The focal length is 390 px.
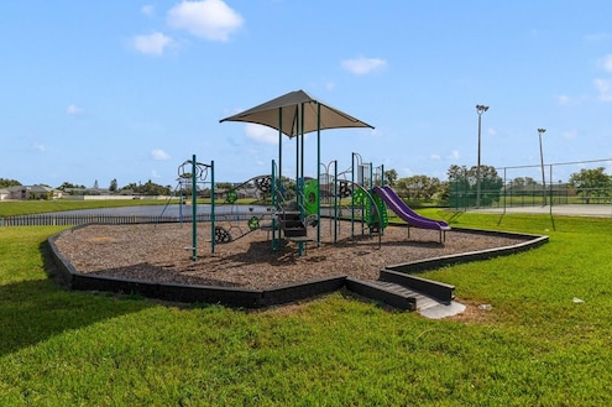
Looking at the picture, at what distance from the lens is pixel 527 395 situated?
2671 mm

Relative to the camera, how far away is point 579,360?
3152 mm

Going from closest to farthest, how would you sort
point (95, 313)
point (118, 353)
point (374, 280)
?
point (118, 353) → point (95, 313) → point (374, 280)

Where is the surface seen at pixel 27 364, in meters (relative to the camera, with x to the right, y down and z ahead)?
(-2.27, 1.31, 3.23)

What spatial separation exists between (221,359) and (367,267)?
4090 mm

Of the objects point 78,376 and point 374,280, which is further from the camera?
point 374,280

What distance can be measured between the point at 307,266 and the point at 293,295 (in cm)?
201

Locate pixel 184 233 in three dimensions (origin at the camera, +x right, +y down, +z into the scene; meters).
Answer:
(-3.91, 0.97, 12.70)

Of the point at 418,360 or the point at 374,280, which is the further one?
the point at 374,280

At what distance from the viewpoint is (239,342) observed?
3658 millimetres

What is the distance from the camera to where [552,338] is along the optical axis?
366 cm

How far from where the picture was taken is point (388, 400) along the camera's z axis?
2630 mm

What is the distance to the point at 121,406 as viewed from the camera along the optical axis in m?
2.61

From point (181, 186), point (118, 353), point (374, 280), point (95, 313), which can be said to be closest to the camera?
point (118, 353)

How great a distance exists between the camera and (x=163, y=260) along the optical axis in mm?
7805

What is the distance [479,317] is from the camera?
4.34m

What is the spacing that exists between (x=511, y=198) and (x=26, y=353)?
96.6 ft

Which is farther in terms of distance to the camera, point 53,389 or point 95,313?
point 95,313

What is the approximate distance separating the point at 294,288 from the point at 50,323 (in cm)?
272

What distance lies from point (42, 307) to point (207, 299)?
1.94 m

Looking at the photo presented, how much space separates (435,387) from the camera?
2767mm

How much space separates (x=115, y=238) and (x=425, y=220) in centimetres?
887

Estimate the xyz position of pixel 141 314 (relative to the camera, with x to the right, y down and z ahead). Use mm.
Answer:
(-1848, 1255, 4436)
